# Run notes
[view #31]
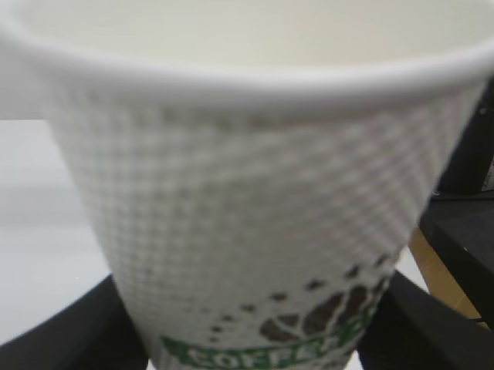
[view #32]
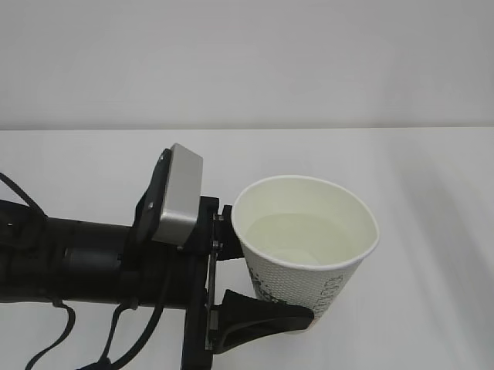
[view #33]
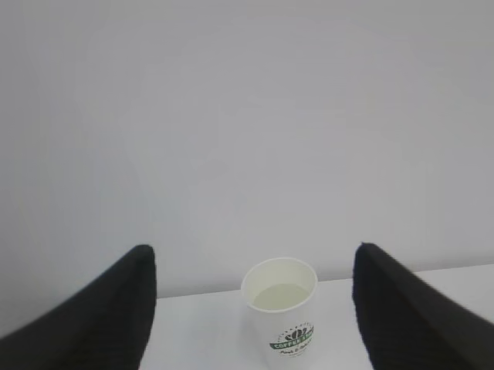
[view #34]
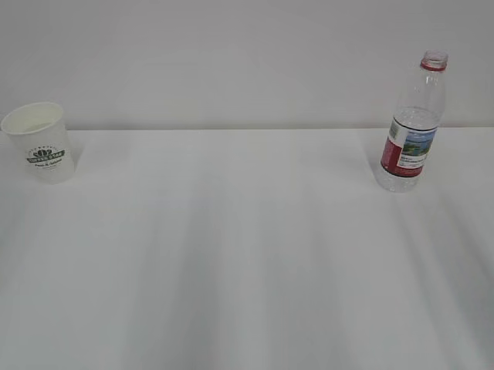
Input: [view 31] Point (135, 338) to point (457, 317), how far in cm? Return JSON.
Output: {"result_cm": 7.3}
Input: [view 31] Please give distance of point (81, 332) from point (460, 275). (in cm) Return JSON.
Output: {"result_cm": 34.1}
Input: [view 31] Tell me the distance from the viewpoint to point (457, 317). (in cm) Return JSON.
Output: {"result_cm": 7.8}
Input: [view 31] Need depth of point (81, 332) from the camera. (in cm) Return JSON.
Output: {"result_cm": 7.3}
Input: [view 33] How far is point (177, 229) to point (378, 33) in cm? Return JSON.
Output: {"result_cm": 37.6}
